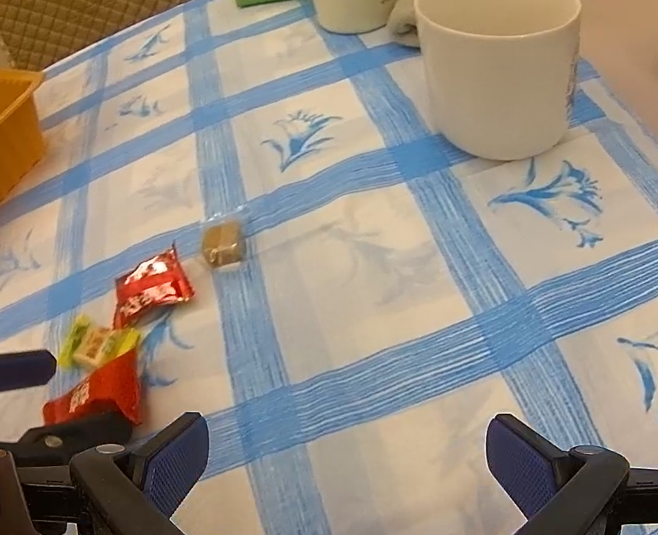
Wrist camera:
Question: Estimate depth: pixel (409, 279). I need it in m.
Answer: 0.247

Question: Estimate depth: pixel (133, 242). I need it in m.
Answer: 0.308

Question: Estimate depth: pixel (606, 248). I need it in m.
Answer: 0.230

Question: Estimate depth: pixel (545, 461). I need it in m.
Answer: 0.095

